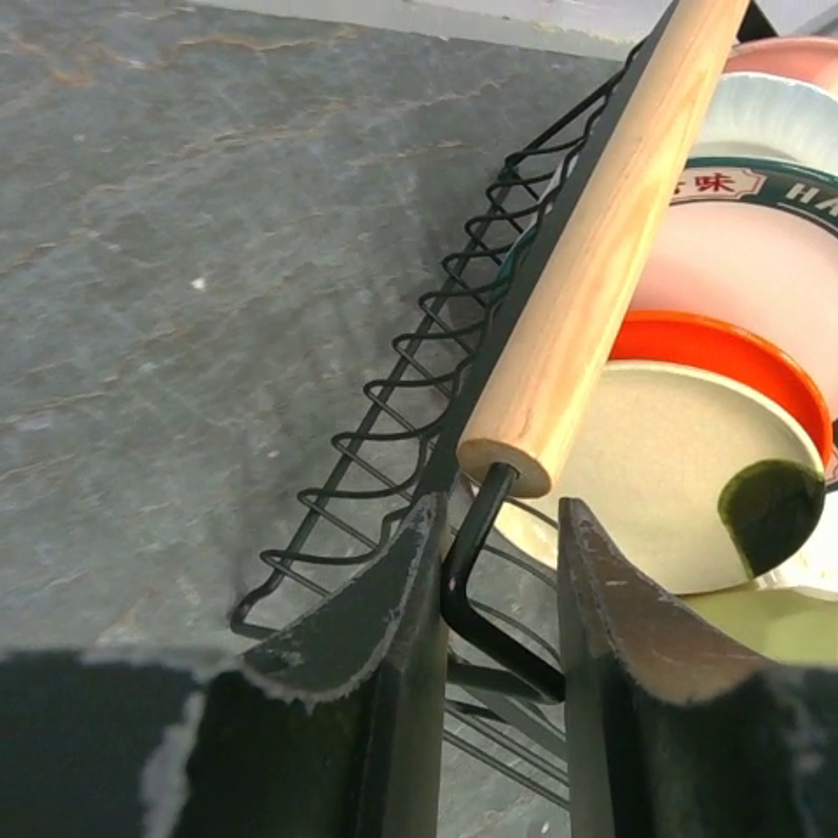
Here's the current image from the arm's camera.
[INFO] depth of the orange plate @ (x=697, y=341): 12.1 inches
[INFO] the orange plate @ (x=697, y=341) side-to-side offset: 3.0 inches to the right
